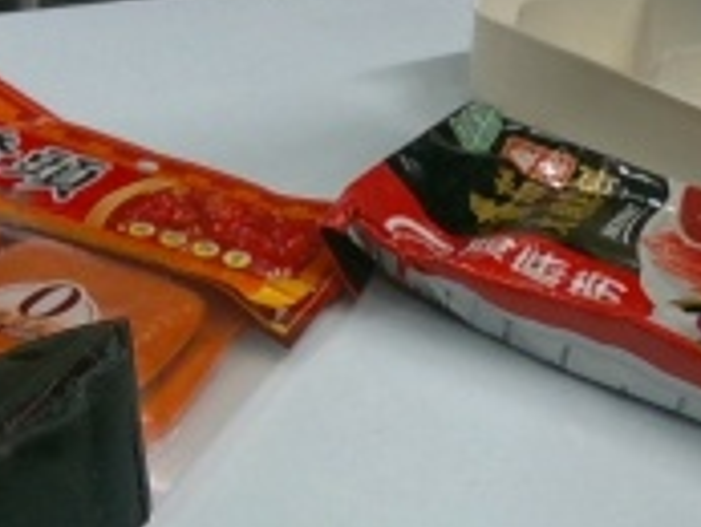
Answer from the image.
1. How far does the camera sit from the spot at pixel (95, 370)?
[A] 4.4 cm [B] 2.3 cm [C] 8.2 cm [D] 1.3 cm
C
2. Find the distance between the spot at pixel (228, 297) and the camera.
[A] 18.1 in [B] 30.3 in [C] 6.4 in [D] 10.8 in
D
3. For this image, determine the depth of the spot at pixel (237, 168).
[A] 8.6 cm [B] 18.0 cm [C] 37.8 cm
C
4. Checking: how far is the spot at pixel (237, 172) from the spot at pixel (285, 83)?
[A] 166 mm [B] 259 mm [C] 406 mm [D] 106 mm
D
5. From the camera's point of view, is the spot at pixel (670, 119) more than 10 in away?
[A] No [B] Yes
B
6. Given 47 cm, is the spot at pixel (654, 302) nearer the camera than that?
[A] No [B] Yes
B
